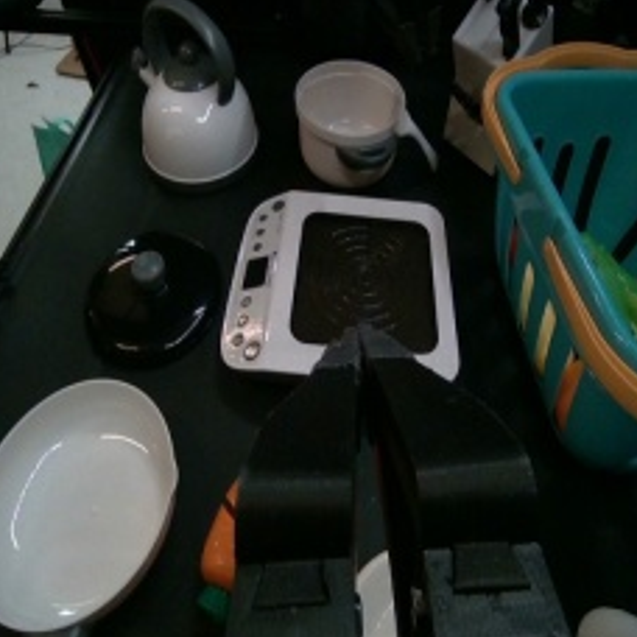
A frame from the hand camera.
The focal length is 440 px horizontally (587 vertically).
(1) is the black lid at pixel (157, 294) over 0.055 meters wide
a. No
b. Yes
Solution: b
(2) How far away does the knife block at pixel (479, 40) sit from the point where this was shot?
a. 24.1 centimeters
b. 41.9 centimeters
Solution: b
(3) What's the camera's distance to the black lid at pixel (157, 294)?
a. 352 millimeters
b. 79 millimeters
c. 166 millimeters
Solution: a
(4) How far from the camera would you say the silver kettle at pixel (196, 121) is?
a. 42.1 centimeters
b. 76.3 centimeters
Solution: a
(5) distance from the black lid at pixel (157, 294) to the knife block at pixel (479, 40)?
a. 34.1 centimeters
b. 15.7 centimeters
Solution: a
